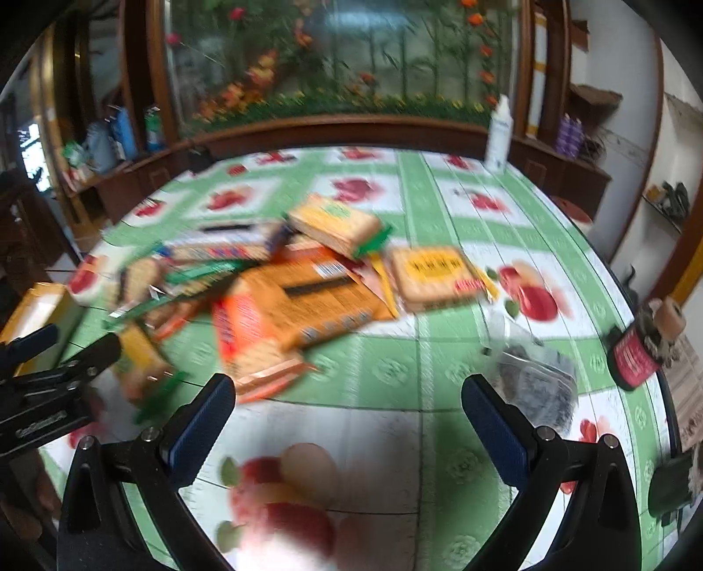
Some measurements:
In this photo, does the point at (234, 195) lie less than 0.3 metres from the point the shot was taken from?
No.
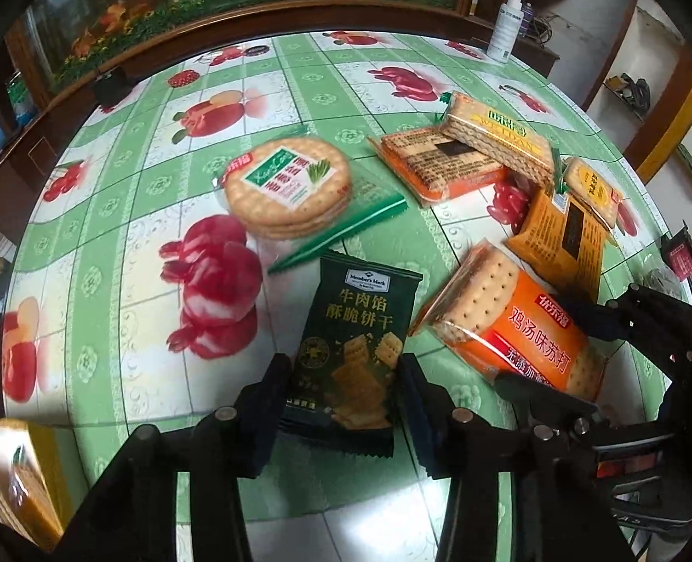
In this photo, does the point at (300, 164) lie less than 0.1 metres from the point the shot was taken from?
No.
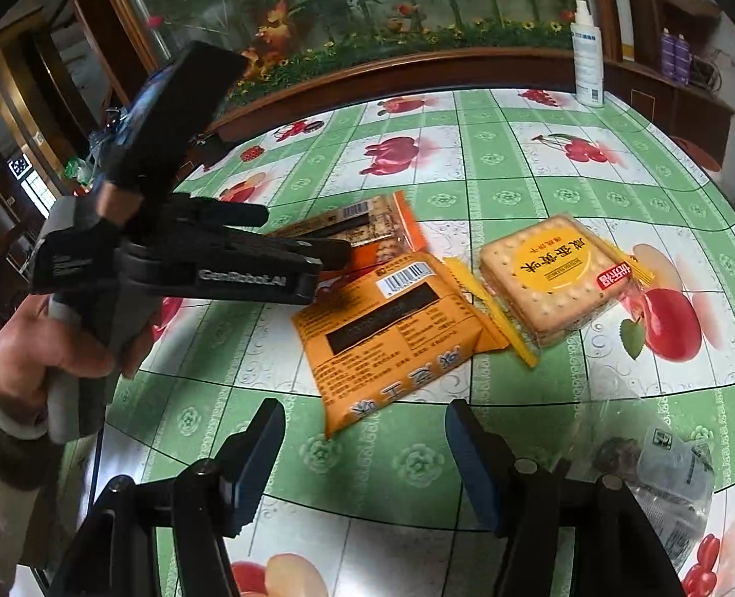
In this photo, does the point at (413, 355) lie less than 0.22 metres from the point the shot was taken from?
Yes.
